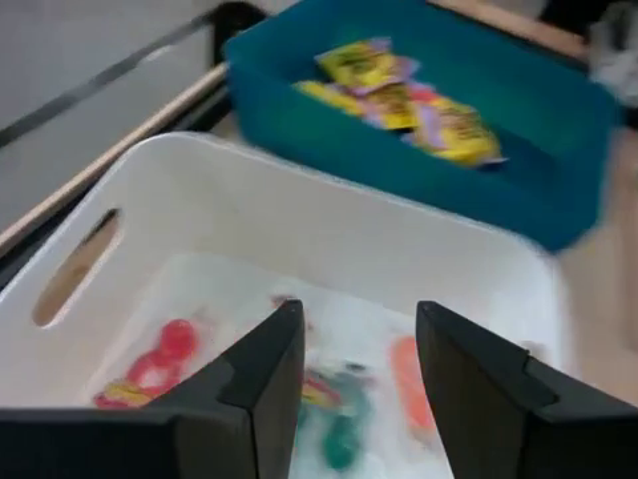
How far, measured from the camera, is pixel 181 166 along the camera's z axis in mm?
205

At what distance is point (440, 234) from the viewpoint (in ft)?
0.658

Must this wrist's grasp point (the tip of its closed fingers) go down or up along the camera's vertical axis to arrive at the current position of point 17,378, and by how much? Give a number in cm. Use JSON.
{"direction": "down", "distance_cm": 2.6}

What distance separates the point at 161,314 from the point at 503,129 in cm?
32.9

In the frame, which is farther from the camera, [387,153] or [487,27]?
[487,27]

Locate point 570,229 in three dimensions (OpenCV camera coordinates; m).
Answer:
(0.139, -0.006, 0.235)

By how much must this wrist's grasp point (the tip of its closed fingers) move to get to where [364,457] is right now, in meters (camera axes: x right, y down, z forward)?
(0.010, 0.080, 0.087)

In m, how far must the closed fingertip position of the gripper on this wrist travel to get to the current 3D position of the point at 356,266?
0.121

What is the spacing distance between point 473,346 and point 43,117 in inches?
72.95

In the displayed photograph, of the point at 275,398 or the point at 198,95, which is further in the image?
the point at 198,95

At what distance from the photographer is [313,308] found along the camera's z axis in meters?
0.238

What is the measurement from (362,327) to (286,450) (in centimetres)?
15.7

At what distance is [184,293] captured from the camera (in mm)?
232

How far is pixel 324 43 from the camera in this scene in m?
0.402

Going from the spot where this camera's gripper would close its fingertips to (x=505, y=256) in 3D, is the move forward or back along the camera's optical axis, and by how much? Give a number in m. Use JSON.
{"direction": "forward", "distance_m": 0.086}

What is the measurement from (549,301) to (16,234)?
10.31 inches

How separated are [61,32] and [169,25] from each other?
1.512ft

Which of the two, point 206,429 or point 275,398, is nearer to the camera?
point 206,429

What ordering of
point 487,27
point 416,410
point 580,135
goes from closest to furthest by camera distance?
point 416,410
point 580,135
point 487,27

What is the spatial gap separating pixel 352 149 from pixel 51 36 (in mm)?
2125

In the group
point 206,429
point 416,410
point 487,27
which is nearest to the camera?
point 206,429

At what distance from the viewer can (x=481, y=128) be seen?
0.363 m

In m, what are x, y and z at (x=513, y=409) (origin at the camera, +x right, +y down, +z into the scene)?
(0.028, 0.024, 0.061)

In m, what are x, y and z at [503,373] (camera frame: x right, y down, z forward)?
(0.029, 0.021, 0.068)

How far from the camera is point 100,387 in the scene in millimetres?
191

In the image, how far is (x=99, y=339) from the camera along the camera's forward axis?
0.631ft

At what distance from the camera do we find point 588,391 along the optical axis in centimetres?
6.2
